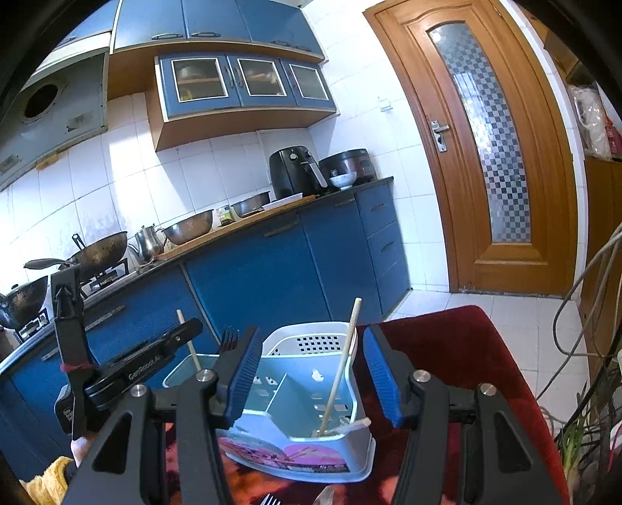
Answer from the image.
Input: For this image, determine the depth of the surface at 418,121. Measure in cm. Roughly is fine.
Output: 106 cm
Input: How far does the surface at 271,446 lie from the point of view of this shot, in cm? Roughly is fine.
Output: 16 cm
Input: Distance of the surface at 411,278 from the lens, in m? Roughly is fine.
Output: 1.58 m
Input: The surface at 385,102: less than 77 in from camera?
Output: Yes
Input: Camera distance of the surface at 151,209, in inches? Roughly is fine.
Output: 37 in
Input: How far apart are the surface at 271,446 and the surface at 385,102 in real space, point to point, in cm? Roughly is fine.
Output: 159 cm
